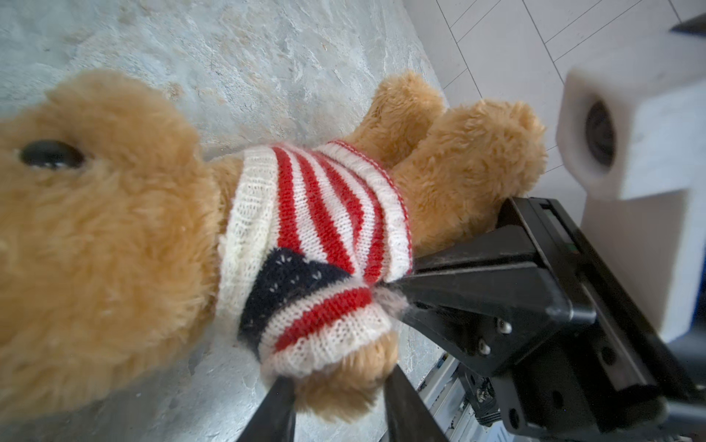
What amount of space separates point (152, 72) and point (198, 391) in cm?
22.4

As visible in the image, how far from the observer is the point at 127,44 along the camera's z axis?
19.1 centimetres

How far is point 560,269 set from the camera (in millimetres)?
103

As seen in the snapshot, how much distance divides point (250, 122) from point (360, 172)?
160 mm

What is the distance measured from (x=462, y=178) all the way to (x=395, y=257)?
0.060 meters

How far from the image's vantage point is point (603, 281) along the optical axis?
0.101 meters

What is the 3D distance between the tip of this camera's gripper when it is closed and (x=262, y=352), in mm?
31

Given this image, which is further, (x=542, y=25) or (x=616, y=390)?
(x=542, y=25)

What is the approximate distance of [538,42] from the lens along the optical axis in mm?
478

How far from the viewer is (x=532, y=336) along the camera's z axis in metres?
0.104

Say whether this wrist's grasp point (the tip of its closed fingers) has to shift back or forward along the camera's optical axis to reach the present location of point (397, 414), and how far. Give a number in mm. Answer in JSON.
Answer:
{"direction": "back", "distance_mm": 25}

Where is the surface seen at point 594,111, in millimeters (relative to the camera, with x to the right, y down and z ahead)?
(71, -32, 69)

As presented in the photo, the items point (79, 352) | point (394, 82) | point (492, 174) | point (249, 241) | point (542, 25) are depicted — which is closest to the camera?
point (79, 352)

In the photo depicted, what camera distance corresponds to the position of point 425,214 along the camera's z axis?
0.141 m

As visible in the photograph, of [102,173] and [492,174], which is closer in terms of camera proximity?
[102,173]

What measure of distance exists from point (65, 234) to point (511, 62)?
702 mm

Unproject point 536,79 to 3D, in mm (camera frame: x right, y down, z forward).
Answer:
(391, -290, 491)

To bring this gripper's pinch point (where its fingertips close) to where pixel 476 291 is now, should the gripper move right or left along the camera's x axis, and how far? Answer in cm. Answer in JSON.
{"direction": "right", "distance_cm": 6.1}

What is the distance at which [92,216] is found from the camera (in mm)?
73

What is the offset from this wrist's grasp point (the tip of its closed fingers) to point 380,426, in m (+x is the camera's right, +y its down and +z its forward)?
(0.035, 0.106, 0.122)

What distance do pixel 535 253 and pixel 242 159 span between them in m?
0.139

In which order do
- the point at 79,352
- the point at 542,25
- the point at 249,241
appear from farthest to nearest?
the point at 542,25 > the point at 249,241 > the point at 79,352

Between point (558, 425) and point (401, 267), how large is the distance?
8.6 cm

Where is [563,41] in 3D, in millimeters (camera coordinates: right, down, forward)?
(412, -334, 457)

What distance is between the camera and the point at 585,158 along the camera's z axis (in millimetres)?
71

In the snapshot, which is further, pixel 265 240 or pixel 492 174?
pixel 492 174

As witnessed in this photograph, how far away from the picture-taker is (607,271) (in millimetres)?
104
